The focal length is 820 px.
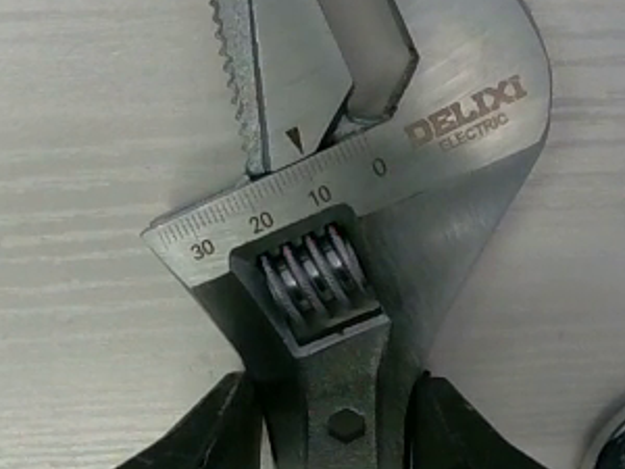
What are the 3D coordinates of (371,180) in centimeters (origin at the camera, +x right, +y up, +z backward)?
(0.9, 0.8, -12.1)

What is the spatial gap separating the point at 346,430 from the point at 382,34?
0.07 m

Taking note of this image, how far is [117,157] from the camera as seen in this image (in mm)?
140

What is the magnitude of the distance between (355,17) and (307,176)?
0.098 ft

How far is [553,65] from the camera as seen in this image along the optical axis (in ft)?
0.44

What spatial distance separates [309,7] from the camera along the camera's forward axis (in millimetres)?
120

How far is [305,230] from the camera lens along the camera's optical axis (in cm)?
12.4

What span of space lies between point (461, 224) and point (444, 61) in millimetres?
24

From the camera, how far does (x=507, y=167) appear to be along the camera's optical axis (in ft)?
0.40

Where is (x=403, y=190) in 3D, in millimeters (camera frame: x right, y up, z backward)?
(13, 6, -122)

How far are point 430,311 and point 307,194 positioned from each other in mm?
28

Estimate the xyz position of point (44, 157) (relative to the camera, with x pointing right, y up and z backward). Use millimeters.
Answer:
(-45, 13, -141)

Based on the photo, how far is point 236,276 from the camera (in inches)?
4.99

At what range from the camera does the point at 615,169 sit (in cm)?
13.8

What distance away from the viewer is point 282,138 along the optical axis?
0.12 meters

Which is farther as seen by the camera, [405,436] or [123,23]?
[123,23]

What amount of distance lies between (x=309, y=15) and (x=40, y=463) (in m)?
0.10

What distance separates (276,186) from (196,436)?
0.127 feet

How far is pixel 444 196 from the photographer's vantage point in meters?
0.12

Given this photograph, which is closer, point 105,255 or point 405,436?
point 405,436
